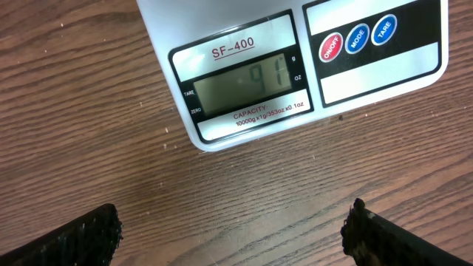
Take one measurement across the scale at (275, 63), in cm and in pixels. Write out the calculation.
Real span ≈ 15.4 cm
Edges: (165, 75), (440, 75)
Span in pixels = 440 - 165 = 275 px
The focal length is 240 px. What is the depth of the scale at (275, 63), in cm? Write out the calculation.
Distance from the camera = focal length * real span / span in pixels = 240 * 15.4 / 275 = 13.4 cm
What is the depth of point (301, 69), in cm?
13.2
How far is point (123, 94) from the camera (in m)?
0.152
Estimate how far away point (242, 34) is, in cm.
12.4
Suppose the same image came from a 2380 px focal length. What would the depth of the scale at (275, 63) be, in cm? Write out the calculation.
Distance from the camera = focal length * real span / span in pixels = 2380 * 15.4 / 275 = 133.3 cm
